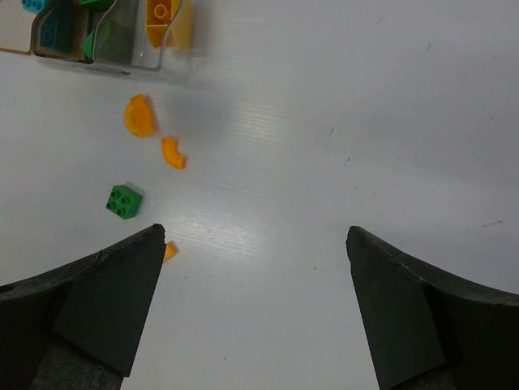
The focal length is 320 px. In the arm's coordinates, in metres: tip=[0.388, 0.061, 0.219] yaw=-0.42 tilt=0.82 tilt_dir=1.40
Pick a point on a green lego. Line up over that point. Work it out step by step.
Green lego: at (123, 203)
Going straight down, the gripper lands at: (312, 194)
Error right in the image: about -0.226 m
Error up in the image: about -0.013 m
Image right, in the arm's axes = (cos(yaw), sin(yaw)) = (cos(-0.42), sin(-0.42)) = (0.913, -0.408)
Image up, in the arm's axes = (-sin(yaw), cos(yaw)) = (0.408, 0.913)
Move = error right * image right + error up * image up = -0.226 * (0.913, -0.408) + (-0.013) * (0.408, 0.913) = (-0.212, 0.080) m
Goal = tip + move = (0.388, 0.061) + (-0.212, 0.080) = (0.176, 0.141) m
Distance to move = sqrt((-0.212)^2 + 0.080^2) = 0.227 m
Already lined up (within 0.02 m)? 0.227 >= 0.02, so no
